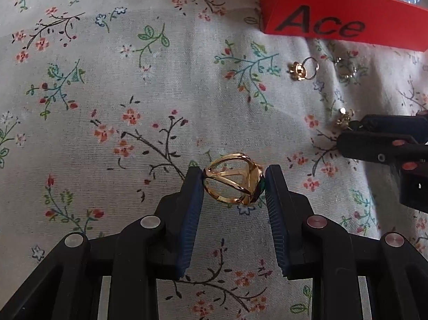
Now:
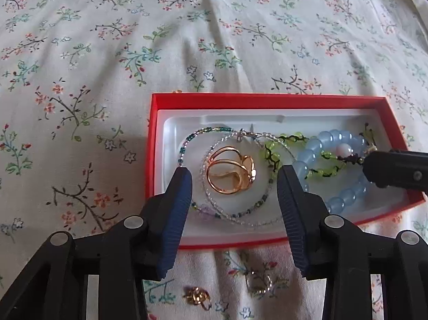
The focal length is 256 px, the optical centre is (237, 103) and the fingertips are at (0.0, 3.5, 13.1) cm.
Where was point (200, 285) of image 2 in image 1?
[299, 62]
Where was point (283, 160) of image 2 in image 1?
out of view
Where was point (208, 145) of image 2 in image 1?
out of view
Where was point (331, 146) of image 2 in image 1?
out of view
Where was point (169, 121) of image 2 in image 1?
out of view
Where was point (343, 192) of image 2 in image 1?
out of view
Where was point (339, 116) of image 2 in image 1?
out of view
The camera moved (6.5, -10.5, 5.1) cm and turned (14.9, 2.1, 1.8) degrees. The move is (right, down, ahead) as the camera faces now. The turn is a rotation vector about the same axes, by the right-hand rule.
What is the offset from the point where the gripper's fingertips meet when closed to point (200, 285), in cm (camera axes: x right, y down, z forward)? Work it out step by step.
Same point in image 1: (299, 62)
Lens distortion: too large to triangulate
Depth by eye ≈ 13.8 cm
Right of the camera ≈ -2.5 cm
Down from the camera ≈ 12.2 cm
From the fingertips = (right, down, depth) - fingertips = (-2.5, 12.2, 13.8) - (0.0, 3.5, 13.1) = (-2.5, 8.7, 0.7) cm
Between the fingers? no
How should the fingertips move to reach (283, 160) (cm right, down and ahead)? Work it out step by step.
Same point in image 1: out of view, so can't triangulate
Depth by eye ≈ 15.8 cm
Right of the camera = (x - centre x) * depth / focal length = (283 - 237) * 15.8 / 256 = 2.8 cm
Down from the camera = (y - centre y) * depth / focal length = (160 - 103) * 15.8 / 256 = 3.5 cm
From the fingertips = (right, down, depth) - fingertips = (2.8, 3.5, 15.8) - (0.0, 3.5, 13.1) = (2.8, 0.0, 2.7) cm
Between the fingers? no
